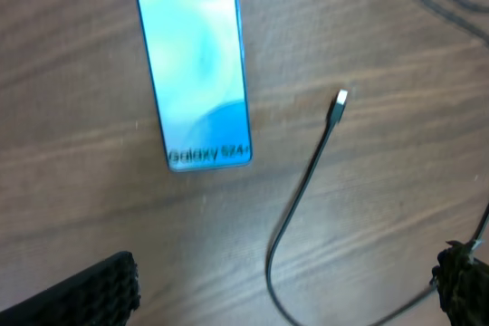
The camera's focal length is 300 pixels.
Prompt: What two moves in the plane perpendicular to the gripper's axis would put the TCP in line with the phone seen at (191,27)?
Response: 69 millimetres to the left, then 67 millimetres up

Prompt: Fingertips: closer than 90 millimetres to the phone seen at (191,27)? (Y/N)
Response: N

